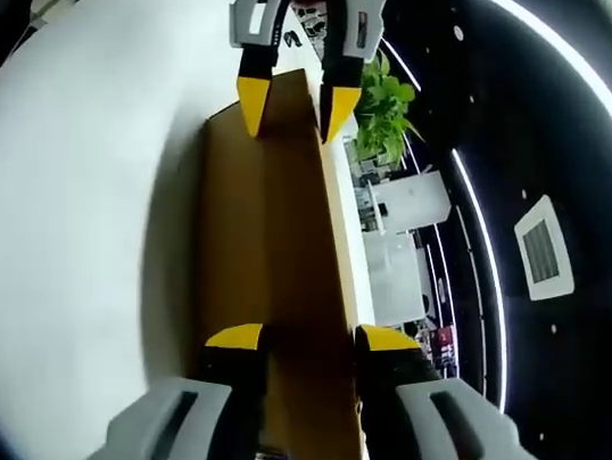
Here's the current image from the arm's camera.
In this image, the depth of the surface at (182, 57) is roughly 0.192 meters.
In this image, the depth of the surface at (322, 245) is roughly 0.116 meters.
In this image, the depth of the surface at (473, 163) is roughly 3.043 meters.
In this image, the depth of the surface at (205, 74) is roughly 0.230 meters.
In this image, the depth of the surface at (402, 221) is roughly 5.208 meters.
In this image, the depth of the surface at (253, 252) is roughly 0.129 meters.
